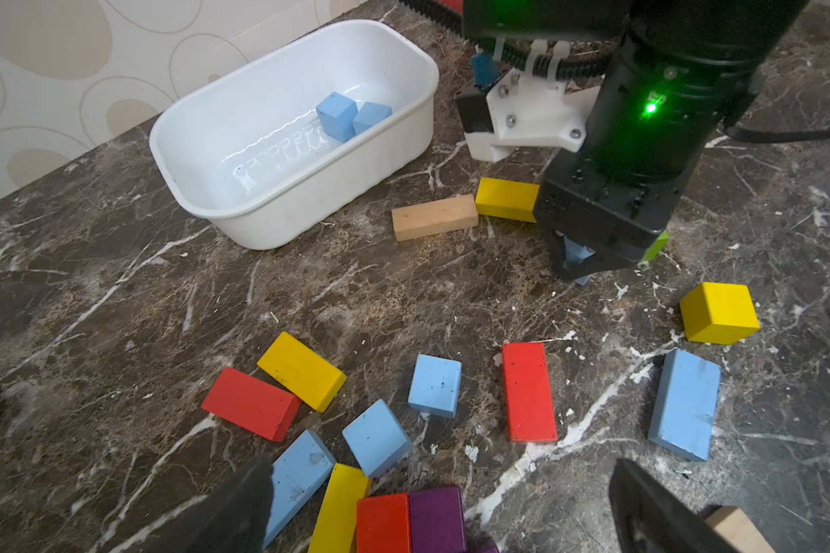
Question: Shifting the gripper to the camera's left: is that moving closer to the blue bar near x=295, y=474?
Answer: Yes

Question: From the wrist camera's view, on which side of the gripper, right or left, could another object sit without sharing the blue bar near x=295, y=474's side?
Answer: Right

